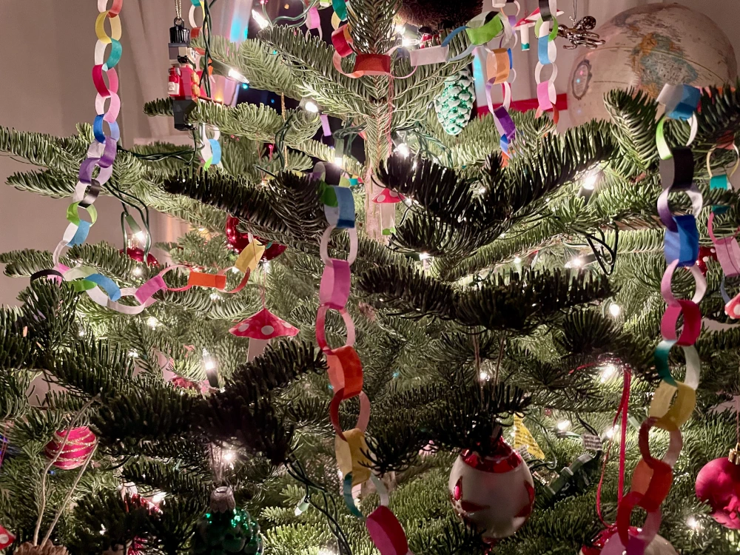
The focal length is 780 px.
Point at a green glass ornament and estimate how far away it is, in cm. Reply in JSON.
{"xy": [456, 102], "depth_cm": 101.9}
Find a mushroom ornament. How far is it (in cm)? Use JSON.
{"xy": [263, 331], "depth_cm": 84.7}
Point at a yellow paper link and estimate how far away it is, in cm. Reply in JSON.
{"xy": [353, 455], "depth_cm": 56.6}
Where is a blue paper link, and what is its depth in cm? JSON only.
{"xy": [682, 241], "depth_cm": 53.6}
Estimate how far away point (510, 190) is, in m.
0.629
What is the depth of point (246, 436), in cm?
55.1
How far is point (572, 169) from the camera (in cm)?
63.0
